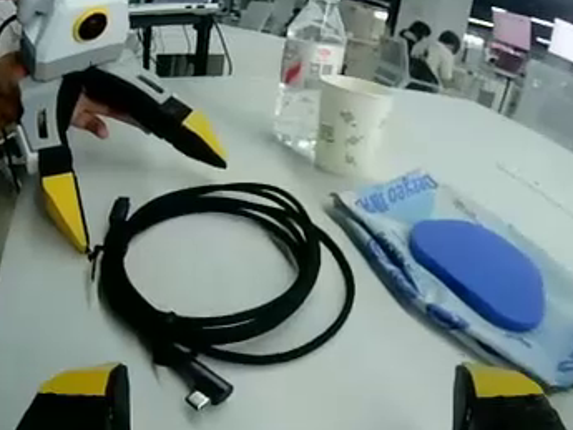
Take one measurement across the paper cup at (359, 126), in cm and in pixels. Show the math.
True size ≈ 5.6 cm
Opposite edges: (319, 123), (382, 128)
Size in the image = sqrt((382 - 319)^2 + (128 - 123)^2) = 63 px
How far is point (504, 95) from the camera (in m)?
2.855
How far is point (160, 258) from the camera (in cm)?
19.5
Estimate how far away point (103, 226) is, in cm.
21.1
